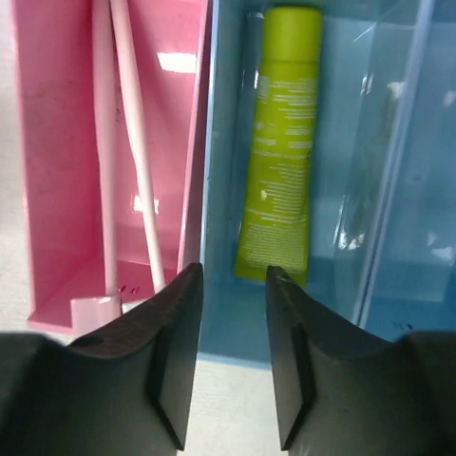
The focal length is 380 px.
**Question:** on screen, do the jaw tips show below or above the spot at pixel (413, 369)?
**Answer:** Above.

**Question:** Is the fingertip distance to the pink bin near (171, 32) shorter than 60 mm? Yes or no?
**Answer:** No.

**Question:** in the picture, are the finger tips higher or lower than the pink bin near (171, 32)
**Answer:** Lower.

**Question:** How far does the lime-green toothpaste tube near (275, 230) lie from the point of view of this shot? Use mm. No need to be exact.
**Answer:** 220

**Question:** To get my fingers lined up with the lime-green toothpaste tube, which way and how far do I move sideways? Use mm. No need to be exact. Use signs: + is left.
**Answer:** -23

